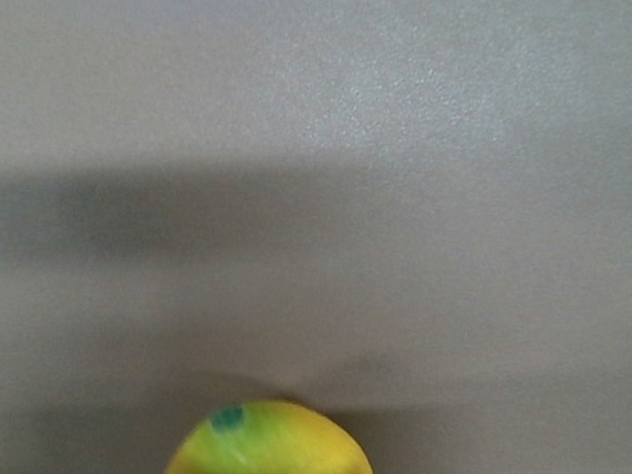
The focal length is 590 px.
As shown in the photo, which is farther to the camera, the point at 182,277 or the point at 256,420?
the point at 182,277

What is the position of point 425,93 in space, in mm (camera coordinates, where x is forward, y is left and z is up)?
(174, -31, 41)

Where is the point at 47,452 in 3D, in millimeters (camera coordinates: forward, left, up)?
(184, 89, -71)

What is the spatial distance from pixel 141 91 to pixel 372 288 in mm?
90

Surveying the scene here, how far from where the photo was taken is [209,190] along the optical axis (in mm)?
175

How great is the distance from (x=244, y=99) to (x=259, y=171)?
0.021 metres

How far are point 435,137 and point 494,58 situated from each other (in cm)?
2.7

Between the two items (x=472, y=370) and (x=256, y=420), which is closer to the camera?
(x=256, y=420)

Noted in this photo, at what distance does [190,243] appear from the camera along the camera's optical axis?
0.177 metres

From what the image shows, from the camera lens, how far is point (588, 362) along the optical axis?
0.187m

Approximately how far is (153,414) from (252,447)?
5.2 centimetres

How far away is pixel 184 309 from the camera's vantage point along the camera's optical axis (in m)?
0.180

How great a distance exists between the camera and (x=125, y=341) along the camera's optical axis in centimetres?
18.0

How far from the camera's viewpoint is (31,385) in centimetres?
18.1

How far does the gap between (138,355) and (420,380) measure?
0.090 meters

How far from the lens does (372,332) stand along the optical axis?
183 millimetres

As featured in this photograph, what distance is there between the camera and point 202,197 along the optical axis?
0.575ft

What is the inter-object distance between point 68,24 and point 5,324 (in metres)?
0.093

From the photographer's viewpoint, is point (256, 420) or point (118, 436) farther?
point (118, 436)

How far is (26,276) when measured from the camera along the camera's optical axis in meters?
0.176

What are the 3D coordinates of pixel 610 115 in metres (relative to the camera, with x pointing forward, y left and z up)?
(0.177, -0.085, 0.035)
